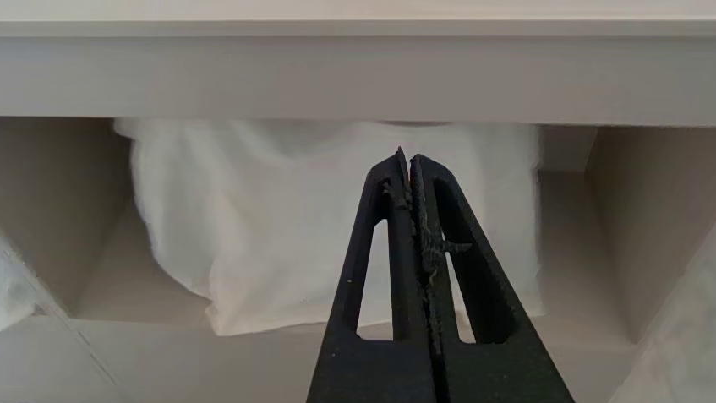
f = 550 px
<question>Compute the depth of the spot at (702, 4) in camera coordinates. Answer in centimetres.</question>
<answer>About 40.0 cm</answer>
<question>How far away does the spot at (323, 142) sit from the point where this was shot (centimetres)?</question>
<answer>About 65.0 cm</answer>
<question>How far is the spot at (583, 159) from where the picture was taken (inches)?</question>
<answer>About 37.5 in</answer>
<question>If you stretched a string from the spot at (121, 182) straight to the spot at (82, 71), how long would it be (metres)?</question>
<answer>About 0.513 m</answer>
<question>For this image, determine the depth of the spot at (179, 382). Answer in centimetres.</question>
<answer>About 96.0 cm</answer>
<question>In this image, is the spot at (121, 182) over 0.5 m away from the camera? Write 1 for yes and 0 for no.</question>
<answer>1</answer>
